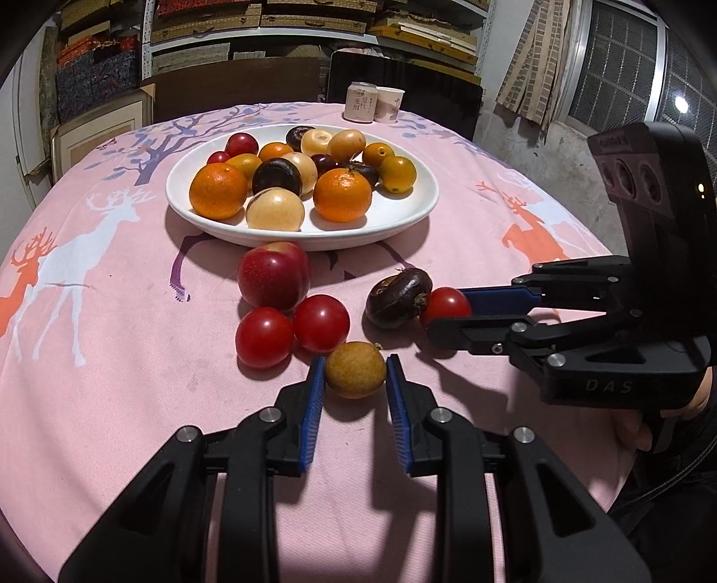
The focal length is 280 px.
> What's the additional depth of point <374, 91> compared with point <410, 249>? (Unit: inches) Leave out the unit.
10
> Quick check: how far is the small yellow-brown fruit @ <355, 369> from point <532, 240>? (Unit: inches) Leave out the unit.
11
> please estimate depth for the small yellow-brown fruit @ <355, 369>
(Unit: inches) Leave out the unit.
4
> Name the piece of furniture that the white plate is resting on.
A table with a pink tablecloth
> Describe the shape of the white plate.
The plate is a shallow oval or round dish.
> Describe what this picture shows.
Two black grippers are handling small fruits on a pink, deer-patterned tablecloth, with a white plate of assorted fruit behind them.
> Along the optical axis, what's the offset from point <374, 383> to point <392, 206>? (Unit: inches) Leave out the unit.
5
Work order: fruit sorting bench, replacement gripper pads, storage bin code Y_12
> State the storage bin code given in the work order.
Y_12
